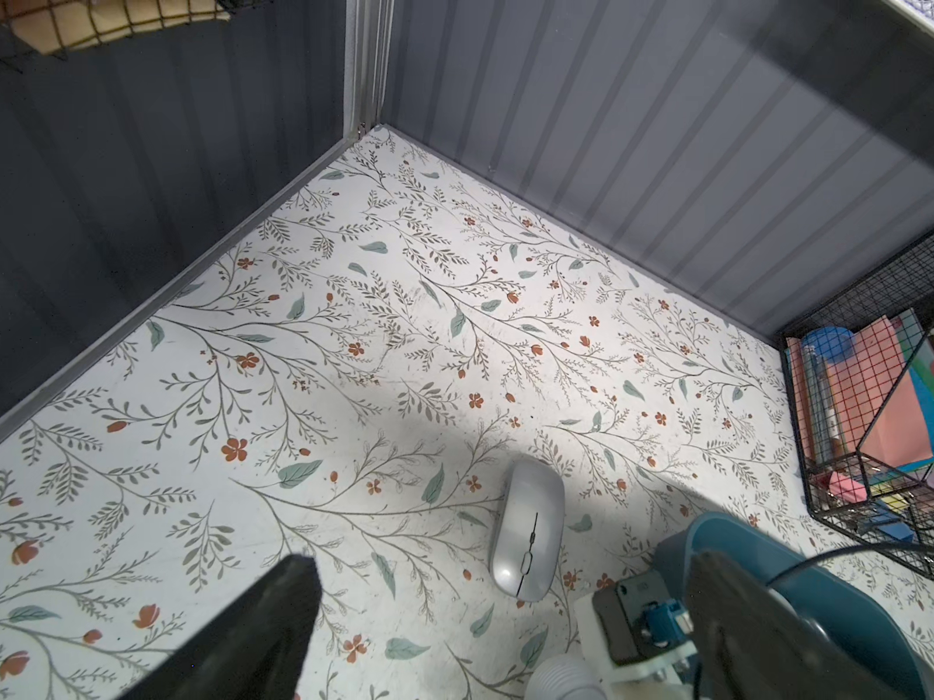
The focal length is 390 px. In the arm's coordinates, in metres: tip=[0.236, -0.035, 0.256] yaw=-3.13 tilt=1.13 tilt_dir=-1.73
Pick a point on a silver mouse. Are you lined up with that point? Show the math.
Silver mouse: at (531, 521)
Spot straight below the gripper: (383, 627)
Error right in the image: about 0.109 m
Error up in the image: about 0.071 m
Image right, in the arm's axes = (cos(yaw), sin(yaw)) = (cos(-3.13), sin(-3.13)) = (-1.000, -0.012)
Image up, in the arm's axes = (-sin(yaw), cos(yaw)) = (0.012, -1.000)
Move = error right * image right + error up * image up = 0.109 * (-1.000, -0.012) + 0.071 * (0.012, -1.000) = (-0.108, -0.072) m
New position = tip + move = (0.236, -0.035) + (-0.108, -0.072) = (0.128, -0.107) m
Distance to move = sqrt((-0.108)^2 + (-0.072)^2) = 0.130 m
Lined up (within 0.02 m)? 0.130 >= 0.02, so no
